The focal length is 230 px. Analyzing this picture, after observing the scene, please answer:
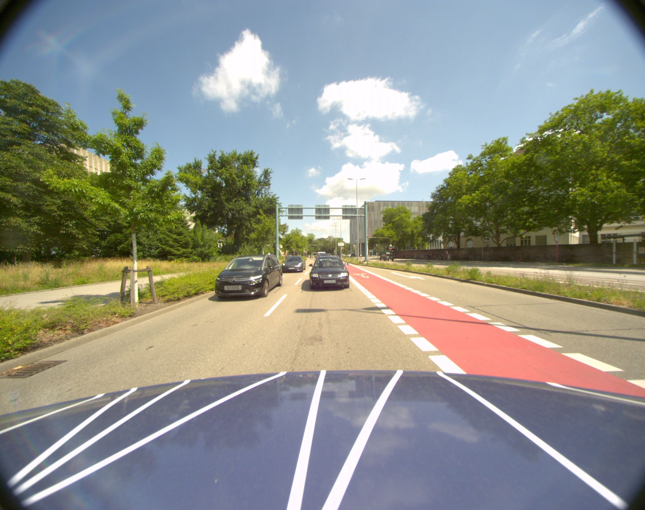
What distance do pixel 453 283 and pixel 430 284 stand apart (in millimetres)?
1085

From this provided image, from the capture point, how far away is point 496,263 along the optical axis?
30.2m

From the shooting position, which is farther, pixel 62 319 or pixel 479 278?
pixel 479 278

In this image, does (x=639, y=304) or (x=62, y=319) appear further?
(x=639, y=304)

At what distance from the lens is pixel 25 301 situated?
7.71 m

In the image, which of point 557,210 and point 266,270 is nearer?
point 266,270

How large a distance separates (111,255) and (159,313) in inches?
930

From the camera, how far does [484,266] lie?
27.3 meters

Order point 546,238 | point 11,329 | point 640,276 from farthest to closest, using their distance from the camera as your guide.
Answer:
point 546,238
point 640,276
point 11,329

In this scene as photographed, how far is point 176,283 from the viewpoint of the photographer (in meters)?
8.81

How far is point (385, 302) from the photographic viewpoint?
751 cm

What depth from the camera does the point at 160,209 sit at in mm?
7208

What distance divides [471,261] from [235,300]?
3835 cm

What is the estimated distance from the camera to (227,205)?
31157 millimetres

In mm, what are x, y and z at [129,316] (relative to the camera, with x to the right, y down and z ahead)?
(-4867, 1472, 5664)

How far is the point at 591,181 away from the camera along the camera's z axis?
21340 mm

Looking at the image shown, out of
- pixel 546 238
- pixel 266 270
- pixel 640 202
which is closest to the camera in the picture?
pixel 266 270

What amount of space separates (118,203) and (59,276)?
26.7 ft

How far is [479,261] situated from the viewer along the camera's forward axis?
3545 centimetres

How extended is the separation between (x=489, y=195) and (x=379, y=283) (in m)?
26.5

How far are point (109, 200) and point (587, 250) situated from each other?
40.4 metres

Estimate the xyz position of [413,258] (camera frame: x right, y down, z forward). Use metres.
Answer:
(22.53, 0.12, 56.99)

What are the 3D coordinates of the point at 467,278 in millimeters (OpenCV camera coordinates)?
(7393, 1077, 11623)
